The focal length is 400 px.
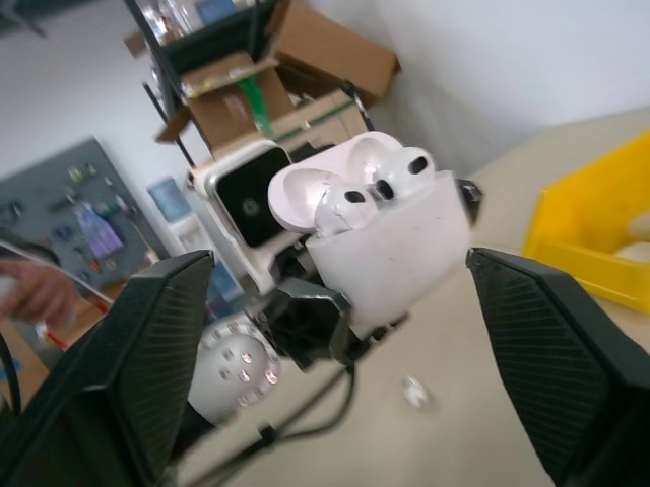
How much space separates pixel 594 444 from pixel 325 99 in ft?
3.669

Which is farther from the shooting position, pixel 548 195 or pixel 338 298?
pixel 548 195

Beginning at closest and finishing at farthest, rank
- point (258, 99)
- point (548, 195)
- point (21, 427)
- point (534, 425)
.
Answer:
point (21, 427)
point (534, 425)
point (548, 195)
point (258, 99)

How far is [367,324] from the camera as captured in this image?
0.155m

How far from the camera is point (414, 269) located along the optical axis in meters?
0.142

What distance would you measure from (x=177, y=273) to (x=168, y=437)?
1.18 inches

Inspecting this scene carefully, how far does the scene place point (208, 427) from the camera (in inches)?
9.96

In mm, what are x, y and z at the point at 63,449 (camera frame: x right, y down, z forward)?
(-35, 28, 53)

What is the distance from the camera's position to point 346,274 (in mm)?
145

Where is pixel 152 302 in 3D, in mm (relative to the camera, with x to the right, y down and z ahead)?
(-28, 10, 67)

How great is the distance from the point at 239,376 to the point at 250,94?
0.930 m

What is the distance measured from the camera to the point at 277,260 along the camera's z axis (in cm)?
20.3

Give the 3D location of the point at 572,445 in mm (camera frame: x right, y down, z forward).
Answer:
(40, 33, 63)

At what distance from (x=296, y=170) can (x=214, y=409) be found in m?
0.160

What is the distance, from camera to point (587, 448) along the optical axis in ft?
0.200

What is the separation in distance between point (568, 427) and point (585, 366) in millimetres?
12

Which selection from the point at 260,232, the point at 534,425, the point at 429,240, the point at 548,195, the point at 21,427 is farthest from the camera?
the point at 548,195

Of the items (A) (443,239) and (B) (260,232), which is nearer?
(A) (443,239)

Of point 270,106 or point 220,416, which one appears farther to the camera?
point 270,106

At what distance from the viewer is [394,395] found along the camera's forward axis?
1.139ft

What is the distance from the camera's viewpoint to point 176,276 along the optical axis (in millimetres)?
77

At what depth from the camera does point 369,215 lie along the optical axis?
0.140m
